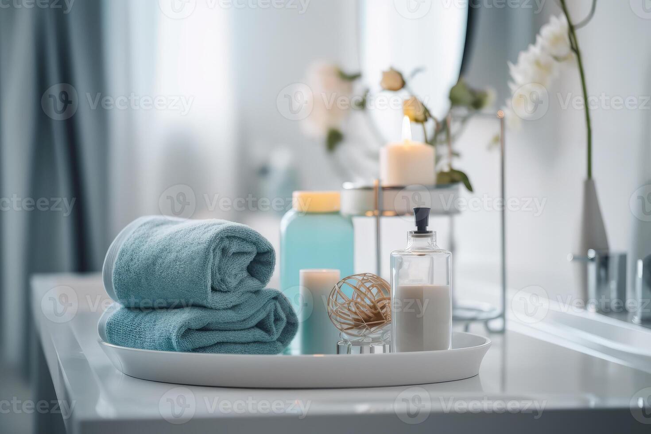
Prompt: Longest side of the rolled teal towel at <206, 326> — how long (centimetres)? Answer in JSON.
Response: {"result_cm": 21.4}

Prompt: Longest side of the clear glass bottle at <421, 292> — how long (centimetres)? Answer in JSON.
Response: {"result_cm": 15.5}

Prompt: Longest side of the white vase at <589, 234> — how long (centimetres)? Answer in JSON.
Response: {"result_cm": 17.3}

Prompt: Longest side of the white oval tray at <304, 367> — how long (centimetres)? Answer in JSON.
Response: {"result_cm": 36.1}

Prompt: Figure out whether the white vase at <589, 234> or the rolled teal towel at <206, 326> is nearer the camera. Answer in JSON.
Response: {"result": "rolled teal towel"}

